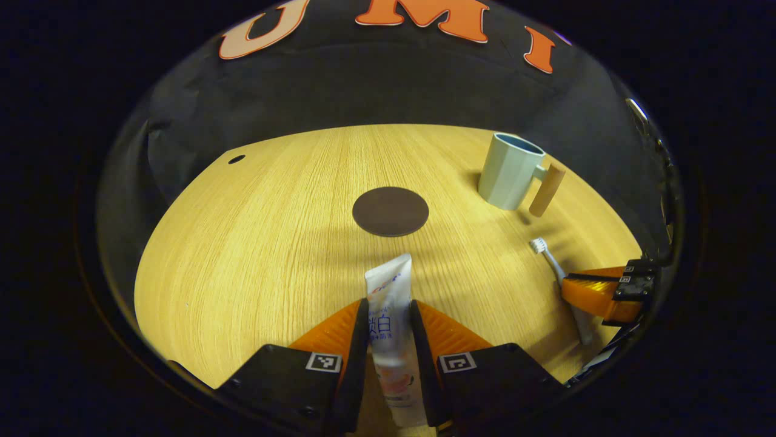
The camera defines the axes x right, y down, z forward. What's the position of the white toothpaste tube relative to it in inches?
(0.0, 2.1, 5.0)
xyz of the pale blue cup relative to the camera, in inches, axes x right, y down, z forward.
(5.8, -2.9, 7.7)
